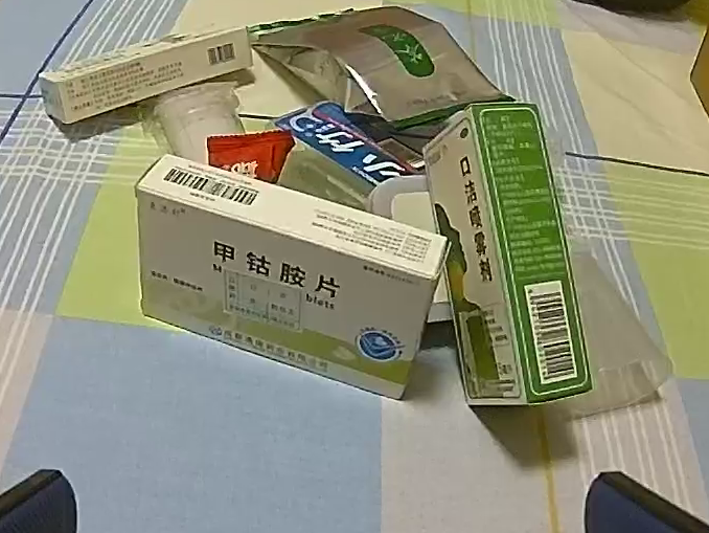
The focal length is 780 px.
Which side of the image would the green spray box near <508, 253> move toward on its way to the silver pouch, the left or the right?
Left.

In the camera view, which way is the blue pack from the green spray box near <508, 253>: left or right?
Left.

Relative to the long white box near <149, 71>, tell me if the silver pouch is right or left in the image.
Right.

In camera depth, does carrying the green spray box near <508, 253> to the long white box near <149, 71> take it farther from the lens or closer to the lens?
Farther.

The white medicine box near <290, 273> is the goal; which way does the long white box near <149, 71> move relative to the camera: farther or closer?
Closer.

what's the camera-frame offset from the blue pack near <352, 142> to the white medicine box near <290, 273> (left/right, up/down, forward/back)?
27 mm to the left / 69 mm down / 98 mm back.

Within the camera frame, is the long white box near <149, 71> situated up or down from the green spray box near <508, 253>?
Up.

